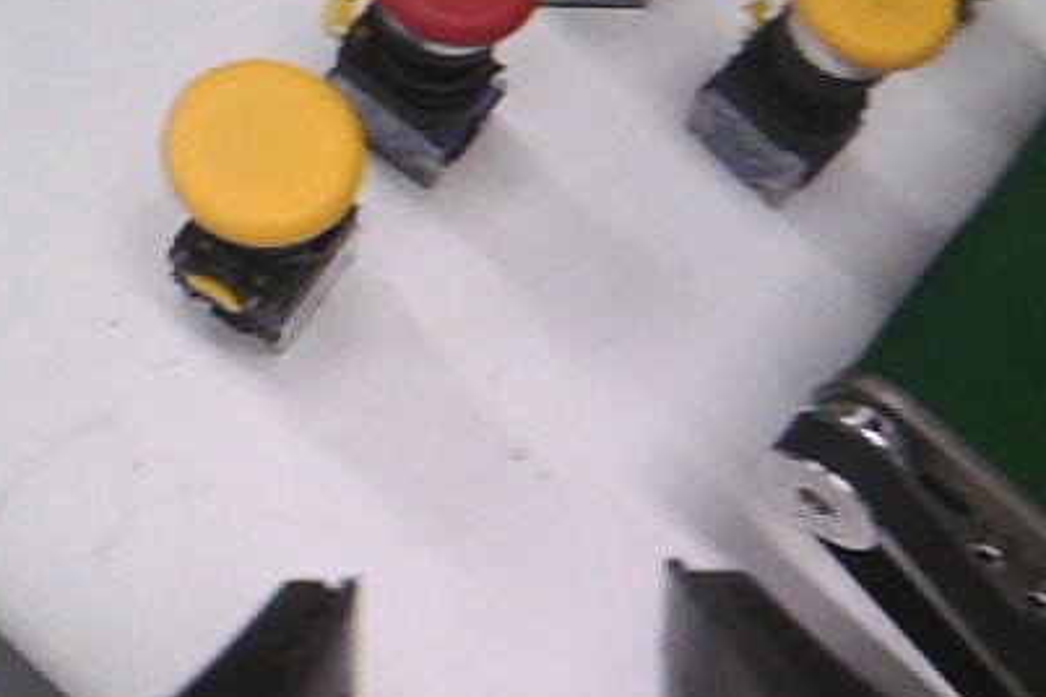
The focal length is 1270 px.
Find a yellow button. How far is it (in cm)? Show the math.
Location: (266, 154)
Edge pixels: (173, 176), (360, 130)
Size in pixels = sqrt((360 - 173)^2 + (176 - 130)^2) = 193 px
Actual size: about 3.7 cm
Distance from the camera = focal length * actual size / size in pixels = 1270 * 3.7 / 193 = 24.3 cm
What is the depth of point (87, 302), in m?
0.304
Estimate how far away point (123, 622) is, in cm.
28.5
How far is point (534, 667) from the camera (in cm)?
29.9
